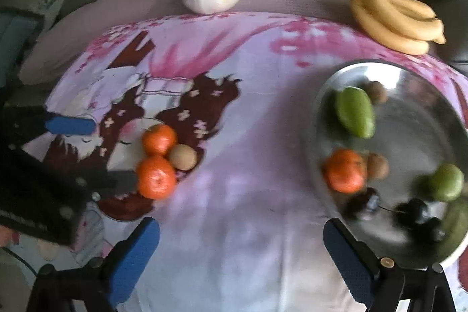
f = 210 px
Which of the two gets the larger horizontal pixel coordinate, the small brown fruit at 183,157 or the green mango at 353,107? the green mango
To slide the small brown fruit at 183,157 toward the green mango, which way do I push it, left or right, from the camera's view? right
